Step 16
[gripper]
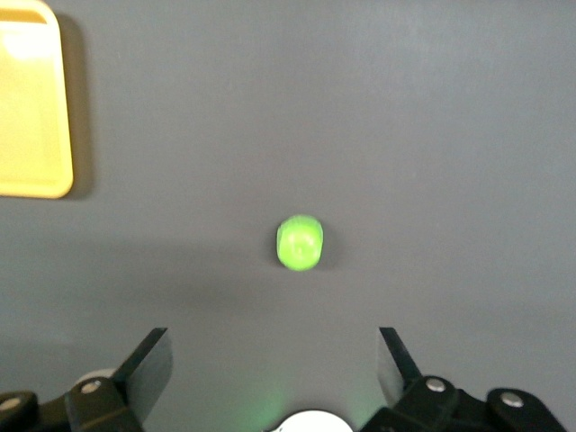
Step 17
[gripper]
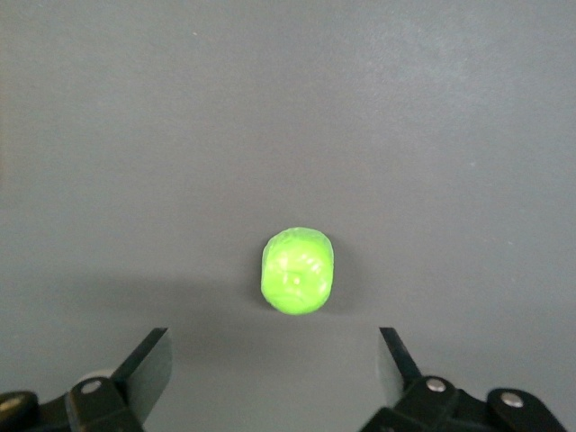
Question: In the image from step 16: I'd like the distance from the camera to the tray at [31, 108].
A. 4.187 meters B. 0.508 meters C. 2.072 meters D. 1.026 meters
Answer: B. 0.508 meters

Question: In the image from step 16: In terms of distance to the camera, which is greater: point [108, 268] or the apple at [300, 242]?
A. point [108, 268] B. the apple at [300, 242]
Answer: A. point [108, 268]

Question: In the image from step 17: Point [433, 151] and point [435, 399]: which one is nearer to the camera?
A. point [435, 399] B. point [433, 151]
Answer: A. point [435, 399]

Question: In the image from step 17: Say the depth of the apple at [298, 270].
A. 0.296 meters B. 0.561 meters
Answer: A. 0.296 meters

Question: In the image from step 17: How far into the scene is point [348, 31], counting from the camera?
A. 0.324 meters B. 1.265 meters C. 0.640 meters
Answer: A. 0.324 meters

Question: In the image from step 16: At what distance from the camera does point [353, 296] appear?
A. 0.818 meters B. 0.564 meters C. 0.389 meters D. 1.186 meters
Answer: B. 0.564 meters

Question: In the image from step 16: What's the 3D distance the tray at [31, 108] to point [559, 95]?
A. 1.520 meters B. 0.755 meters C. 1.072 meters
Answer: B. 0.755 meters

